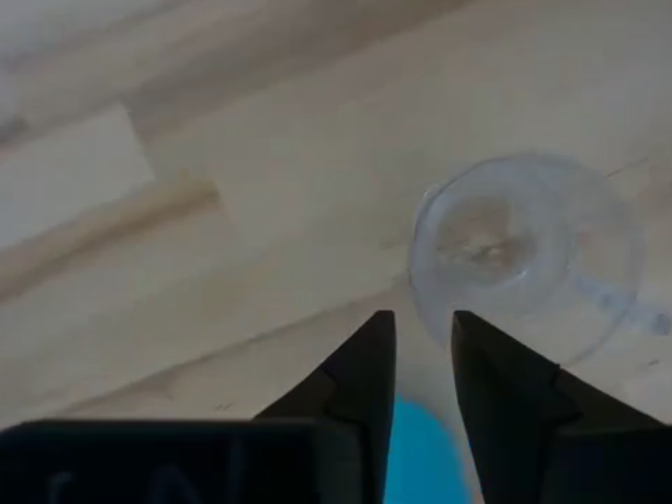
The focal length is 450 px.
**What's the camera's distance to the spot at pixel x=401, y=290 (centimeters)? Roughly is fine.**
23

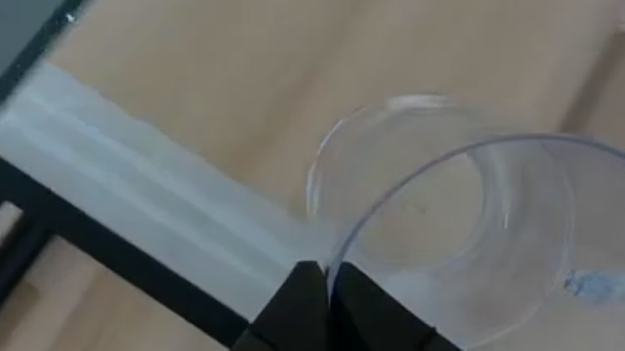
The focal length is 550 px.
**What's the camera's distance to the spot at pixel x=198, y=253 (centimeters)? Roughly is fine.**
21

